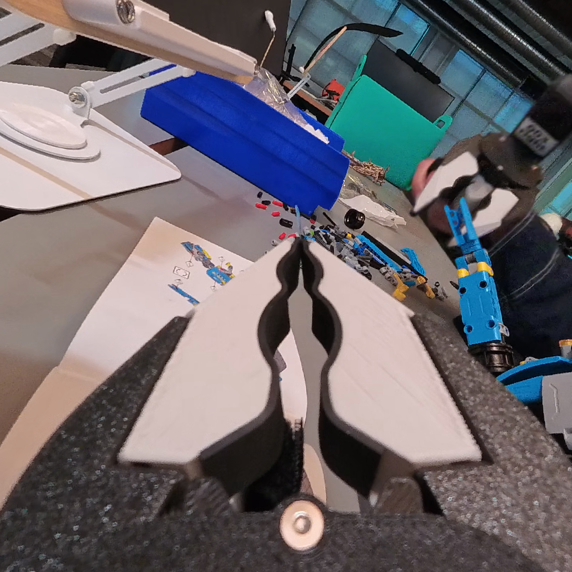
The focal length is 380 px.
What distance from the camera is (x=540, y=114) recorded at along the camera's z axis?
347 millimetres

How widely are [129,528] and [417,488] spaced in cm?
4.2

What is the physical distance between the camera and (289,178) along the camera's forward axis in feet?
1.722

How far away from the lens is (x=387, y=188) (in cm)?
133.6

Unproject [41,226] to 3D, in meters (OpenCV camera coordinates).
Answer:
(-0.152, -0.037, 0.248)

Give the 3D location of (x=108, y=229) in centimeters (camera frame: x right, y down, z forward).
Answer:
(-12.6, -4.1, 28.1)

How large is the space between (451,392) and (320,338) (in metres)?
0.043

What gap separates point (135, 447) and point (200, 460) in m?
0.012

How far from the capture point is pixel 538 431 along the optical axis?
66mm

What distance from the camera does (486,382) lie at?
0.076 metres

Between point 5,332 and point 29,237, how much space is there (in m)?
0.078

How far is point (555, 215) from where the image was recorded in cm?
361.5

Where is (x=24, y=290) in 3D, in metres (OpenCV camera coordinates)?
(-0.133, 0.002, 0.205)

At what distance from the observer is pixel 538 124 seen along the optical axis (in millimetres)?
357

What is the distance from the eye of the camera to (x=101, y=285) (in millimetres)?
235

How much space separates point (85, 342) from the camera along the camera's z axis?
190 millimetres

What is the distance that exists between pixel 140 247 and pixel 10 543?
0.793ft
